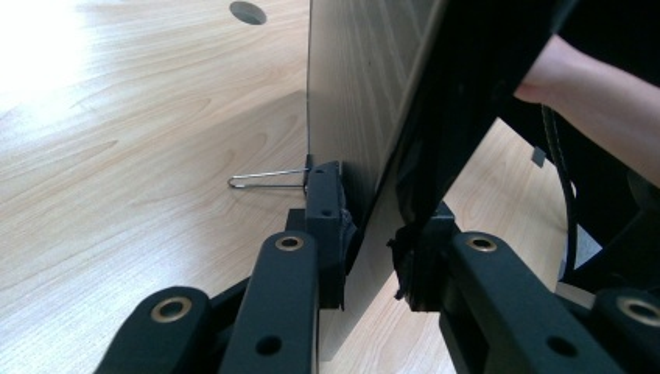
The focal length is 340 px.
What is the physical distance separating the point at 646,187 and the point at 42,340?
584 millimetres

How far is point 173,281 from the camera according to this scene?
0.783 feet

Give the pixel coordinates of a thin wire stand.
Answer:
[265,181]

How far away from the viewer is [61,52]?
11.87 inches

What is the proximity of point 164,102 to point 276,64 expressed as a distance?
0.485ft

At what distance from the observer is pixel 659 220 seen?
1.291ft

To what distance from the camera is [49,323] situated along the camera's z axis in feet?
0.656

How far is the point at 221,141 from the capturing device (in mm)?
319

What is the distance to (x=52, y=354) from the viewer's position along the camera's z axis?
0.633 ft

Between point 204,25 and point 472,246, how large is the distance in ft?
1.382

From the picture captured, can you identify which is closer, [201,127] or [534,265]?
[201,127]

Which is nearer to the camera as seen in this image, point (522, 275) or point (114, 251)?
point (522, 275)

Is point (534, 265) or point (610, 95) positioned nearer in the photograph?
point (610, 95)

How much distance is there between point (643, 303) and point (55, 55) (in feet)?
1.336

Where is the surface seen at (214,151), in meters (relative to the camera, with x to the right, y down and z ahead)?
(-0.106, -0.032, 0.309)

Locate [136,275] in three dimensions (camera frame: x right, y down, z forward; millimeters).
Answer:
(-133, 61, 231)

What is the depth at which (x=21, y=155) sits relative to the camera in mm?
243

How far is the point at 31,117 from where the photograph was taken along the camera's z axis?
10.24 inches
